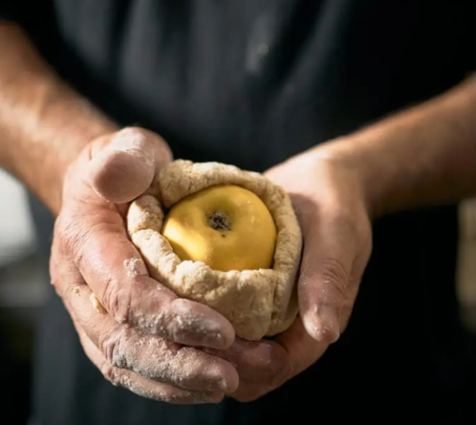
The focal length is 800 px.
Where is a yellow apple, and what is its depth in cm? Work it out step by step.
Position in the image: (222, 229)
Edge pixels: (165, 218), (275, 239)
Apparent size = √((275 - 165)² + (239 - 218)²) = 112 px
Physical size ≈ 6.9 cm
Depth = focal length · physical size / apparent size = 800 · 6.9 / 112 = 49.3 cm
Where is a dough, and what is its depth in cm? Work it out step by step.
Position in the image: (208, 285)
Edge pixels: (152, 183), (293, 319)
Apparent size = √((293 - 152)² + (319 - 183)²) = 196 px
Physical size ≈ 11.9 cm
Depth = focal length · physical size / apparent size = 800 · 11.9 / 196 = 48.6 cm
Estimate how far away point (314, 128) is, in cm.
65.4
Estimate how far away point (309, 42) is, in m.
0.647
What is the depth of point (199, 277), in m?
0.458
